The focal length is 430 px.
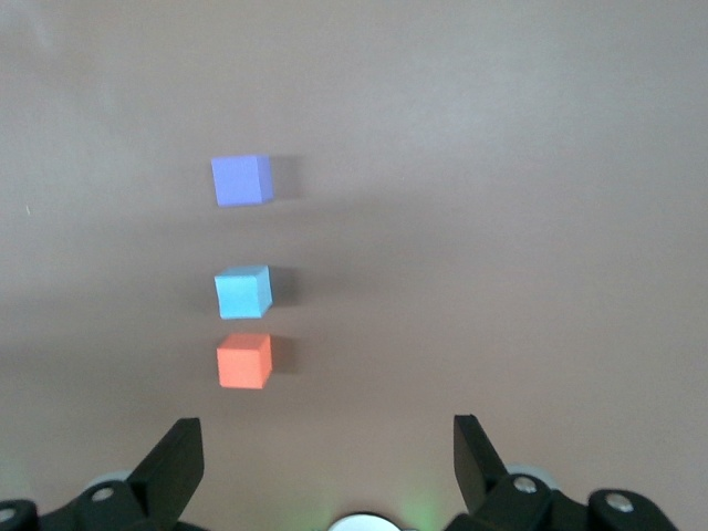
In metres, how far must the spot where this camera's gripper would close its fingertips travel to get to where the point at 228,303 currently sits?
0.454

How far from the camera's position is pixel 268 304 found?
0.630 metres

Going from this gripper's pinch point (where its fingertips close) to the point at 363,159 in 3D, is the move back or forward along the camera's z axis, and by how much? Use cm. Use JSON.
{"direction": "forward", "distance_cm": 42.1}

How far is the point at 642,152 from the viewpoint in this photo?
553 mm

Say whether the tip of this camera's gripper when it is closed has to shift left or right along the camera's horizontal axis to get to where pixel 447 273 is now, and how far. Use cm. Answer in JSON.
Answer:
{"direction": "right", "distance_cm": 14.2}

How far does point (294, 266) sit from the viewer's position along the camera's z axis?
2.084 ft

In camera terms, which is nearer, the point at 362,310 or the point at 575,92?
the point at 575,92

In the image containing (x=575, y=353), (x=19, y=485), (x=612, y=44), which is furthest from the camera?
(x=19, y=485)

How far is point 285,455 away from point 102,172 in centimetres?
53.3

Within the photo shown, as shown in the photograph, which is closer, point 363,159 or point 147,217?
point 363,159

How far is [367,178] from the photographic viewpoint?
59.2 centimetres

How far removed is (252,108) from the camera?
0.577 m

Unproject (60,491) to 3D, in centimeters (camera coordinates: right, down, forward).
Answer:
(-54.6, 41.4, 78.2)

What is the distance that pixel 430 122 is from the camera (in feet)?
1.853

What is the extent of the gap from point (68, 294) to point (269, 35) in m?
0.503

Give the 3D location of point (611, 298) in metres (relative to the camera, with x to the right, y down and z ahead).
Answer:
(0.364, 0.044, 0.609)

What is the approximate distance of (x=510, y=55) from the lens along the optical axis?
0.535m

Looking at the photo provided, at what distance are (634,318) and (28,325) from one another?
94.4cm

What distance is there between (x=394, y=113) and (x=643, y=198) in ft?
1.156

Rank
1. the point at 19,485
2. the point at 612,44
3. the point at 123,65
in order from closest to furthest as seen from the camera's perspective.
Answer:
the point at 612,44 < the point at 123,65 < the point at 19,485

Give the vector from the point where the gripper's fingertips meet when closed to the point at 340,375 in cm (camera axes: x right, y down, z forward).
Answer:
(-1.5, 11.1, 51.3)

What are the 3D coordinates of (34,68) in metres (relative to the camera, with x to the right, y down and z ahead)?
(-0.443, -0.274, 0.584)

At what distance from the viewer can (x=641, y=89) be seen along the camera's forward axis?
1.750ft

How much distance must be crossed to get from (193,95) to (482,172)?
0.406m

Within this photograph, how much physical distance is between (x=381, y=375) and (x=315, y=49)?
47.7 centimetres

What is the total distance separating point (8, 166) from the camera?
62.4 cm
